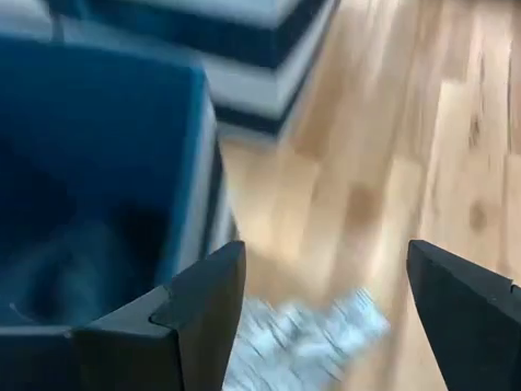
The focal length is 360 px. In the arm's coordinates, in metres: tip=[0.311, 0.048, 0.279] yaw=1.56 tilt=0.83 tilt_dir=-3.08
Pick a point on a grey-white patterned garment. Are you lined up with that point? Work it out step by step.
Grey-white patterned garment: pixel (305, 336)
Going straight down, the gripper lands at: (328, 344)
Error right in the image ≈ -0.024 m
Error up in the image ≈ 0.007 m
Image right, in the arm's axes = (cos(yaw), sin(yaw)) = (cos(1.56), sin(1.56)) = (0.011, 1.000)
Image up, in the arm's axes = (-sin(yaw), cos(yaw)) = (-1.000, 0.011)
Move = error right * image right + error up * image up = -0.024 * (0.011, 1.000) + 0.007 * (-1.000, 0.011) = (-0.007, -0.024) m
Target = tip + move = (0.311, 0.048) + (-0.007, -0.024) = (0.304, 0.024) m
Length of the move = sqrt((-0.007)^2 + (-0.024)^2) = 0.025 m
Lined up (within 0.02 m)? 0.025 >= 0.02, so no
